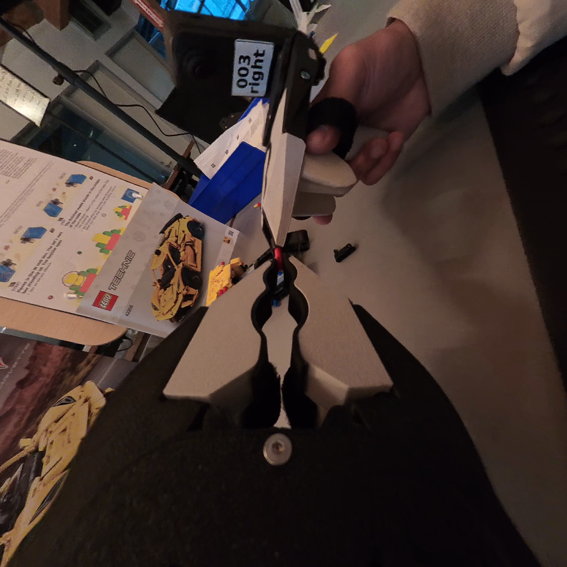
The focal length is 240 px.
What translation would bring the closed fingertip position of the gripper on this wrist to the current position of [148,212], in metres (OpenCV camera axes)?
(-0.251, -0.118, 0.291)

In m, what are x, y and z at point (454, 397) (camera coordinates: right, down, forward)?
(0.099, 0.066, 0.138)

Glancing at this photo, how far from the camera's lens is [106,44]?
12.800ft

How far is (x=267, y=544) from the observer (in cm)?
3.8

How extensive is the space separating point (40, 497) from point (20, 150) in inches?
23.18

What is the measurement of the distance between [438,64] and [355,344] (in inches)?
8.45

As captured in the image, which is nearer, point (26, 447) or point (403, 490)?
point (403, 490)

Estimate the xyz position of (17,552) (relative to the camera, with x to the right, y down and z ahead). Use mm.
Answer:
(-323, 325, 288)

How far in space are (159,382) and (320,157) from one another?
15.5 centimetres

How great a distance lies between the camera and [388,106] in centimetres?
18.7

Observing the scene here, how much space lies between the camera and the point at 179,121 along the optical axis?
3.976 feet

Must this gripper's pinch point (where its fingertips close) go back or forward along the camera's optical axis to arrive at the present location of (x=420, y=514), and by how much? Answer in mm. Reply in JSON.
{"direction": "back", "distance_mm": 111}

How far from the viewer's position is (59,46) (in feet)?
11.34

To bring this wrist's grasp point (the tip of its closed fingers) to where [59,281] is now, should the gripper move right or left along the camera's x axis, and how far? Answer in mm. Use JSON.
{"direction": "left", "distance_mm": 374}

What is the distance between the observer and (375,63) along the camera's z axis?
0.522ft

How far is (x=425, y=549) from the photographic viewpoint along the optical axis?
3.8 cm

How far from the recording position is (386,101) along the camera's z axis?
181mm

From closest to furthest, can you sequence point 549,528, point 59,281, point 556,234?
1. point 549,528
2. point 556,234
3. point 59,281

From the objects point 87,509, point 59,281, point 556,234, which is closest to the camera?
point 87,509

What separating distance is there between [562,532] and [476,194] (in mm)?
190

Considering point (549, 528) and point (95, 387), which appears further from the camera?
point (95, 387)

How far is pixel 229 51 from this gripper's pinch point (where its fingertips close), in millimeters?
162

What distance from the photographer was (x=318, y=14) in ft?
3.28

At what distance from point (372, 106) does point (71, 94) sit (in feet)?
17.31

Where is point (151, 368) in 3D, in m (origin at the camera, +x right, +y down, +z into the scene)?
(-0.039, 0.025, 0.071)

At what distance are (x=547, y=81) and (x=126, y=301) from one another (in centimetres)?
50.5

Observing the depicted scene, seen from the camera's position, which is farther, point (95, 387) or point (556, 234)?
point (95, 387)
